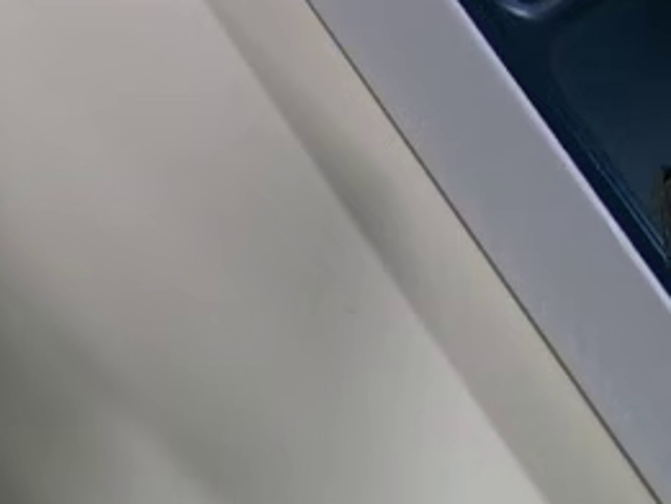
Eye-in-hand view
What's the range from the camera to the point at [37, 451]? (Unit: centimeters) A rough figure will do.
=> around 9cm
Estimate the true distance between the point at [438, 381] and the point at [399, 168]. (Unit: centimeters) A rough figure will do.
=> around 3cm
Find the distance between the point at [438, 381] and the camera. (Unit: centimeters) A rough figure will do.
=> around 13cm
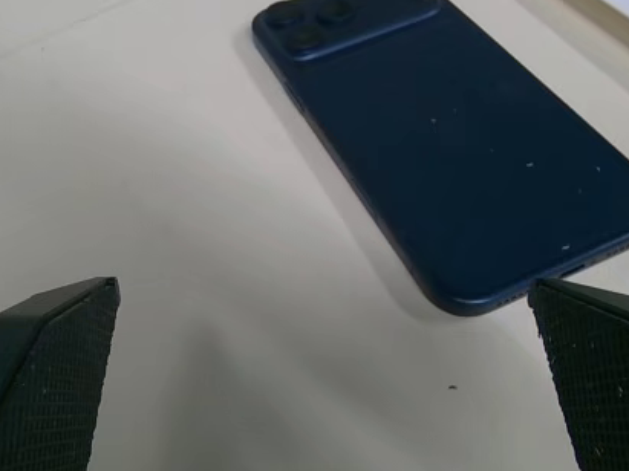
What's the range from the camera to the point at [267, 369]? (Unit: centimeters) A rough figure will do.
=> around 16cm
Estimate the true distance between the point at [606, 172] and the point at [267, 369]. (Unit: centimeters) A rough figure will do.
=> around 11cm
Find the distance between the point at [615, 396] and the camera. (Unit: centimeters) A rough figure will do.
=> around 8cm
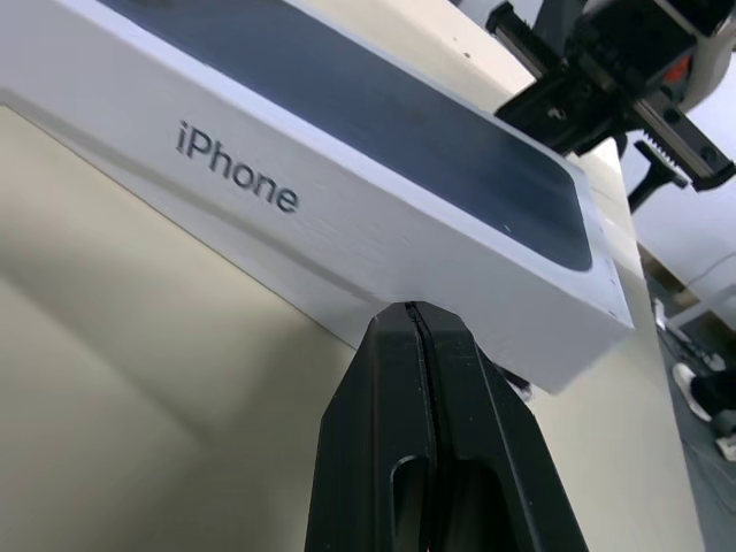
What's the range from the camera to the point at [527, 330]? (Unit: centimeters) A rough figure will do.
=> around 10cm
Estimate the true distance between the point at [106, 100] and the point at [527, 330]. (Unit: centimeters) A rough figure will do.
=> around 11cm
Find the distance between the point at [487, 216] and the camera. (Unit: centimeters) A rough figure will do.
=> around 10cm
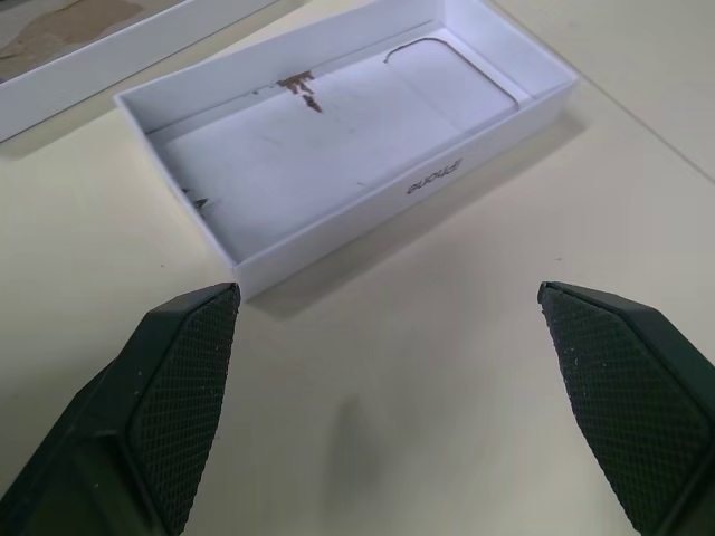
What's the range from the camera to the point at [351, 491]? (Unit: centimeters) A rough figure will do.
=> around 15cm
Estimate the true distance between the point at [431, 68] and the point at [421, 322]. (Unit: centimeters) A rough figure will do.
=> around 17cm
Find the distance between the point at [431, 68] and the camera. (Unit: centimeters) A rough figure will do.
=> around 27cm
